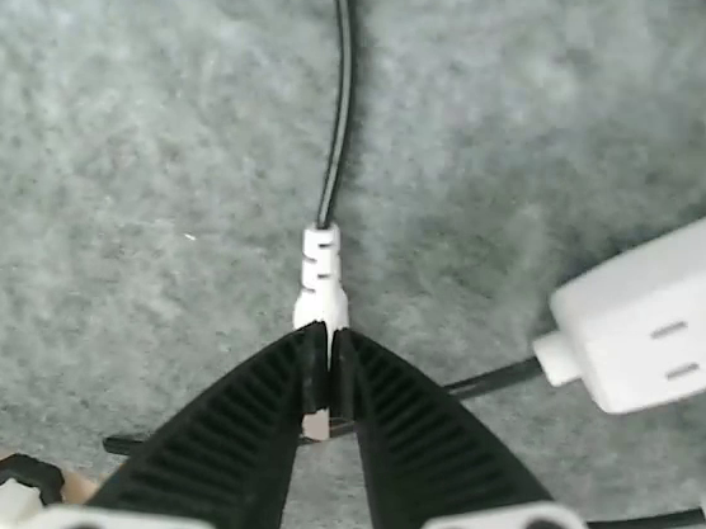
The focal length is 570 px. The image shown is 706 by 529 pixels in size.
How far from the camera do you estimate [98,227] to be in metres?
0.141

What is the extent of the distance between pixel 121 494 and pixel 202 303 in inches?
2.84

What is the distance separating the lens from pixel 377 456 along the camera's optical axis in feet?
0.302

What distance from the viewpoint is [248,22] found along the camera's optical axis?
11.4 cm

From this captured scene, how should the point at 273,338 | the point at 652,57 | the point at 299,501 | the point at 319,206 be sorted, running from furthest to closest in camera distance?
the point at 299,501, the point at 273,338, the point at 319,206, the point at 652,57

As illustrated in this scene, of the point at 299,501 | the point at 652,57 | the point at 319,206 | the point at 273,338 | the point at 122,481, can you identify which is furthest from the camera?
the point at 299,501

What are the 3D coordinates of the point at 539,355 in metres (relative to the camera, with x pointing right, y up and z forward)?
(0.042, -0.021, 0.129)

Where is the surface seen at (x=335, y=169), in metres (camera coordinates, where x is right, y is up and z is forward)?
(-0.004, 0.021, 0.126)

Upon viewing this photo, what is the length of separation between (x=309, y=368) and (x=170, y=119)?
62mm

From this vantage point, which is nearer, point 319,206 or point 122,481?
point 122,481

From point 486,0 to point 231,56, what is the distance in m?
0.052

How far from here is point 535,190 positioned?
125 millimetres

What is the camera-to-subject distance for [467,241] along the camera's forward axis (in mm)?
133

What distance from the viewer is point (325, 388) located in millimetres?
120

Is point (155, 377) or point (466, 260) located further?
point (155, 377)

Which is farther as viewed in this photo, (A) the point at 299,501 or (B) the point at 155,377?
(A) the point at 299,501

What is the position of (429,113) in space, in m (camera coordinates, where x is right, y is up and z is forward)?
(0.016, 0.032, 0.119)

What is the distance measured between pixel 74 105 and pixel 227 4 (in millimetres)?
42

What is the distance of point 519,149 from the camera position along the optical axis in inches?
4.77

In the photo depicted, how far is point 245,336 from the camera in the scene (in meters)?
0.153

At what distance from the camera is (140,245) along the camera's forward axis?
14.2 centimetres

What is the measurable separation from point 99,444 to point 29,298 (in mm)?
54

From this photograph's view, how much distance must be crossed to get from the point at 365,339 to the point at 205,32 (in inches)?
2.75
